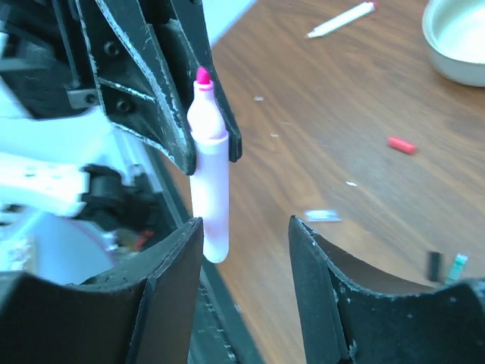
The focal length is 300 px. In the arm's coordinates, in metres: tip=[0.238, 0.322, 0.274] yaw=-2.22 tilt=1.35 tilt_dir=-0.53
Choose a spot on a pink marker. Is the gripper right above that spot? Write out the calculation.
Pink marker: at (209, 181)
Where the gripper would land: (353, 283)
Error right in the image ≈ -0.003 m
Error up in the image ≈ 0.012 m
Image right, in the arm's axes = (cos(yaw), sin(yaw)) = (cos(-2.22), sin(-2.22)) = (-0.605, -0.797)
Image up, in the arm's axes = (-sin(yaw), cos(yaw)) = (0.797, -0.605)
Move = error right · image right + error up · image up = -0.003 · (-0.605, -0.797) + 0.012 · (0.797, -0.605) = (0.011, -0.005) m
New position = tip + move = (0.238, 0.322) + (0.011, -0.005) = (0.249, 0.317) m
Distance to move = √(0.011² + (-0.005)²) = 0.012 m
Lined up (within 0.02 m)? 0.012 < 0.02, so yes
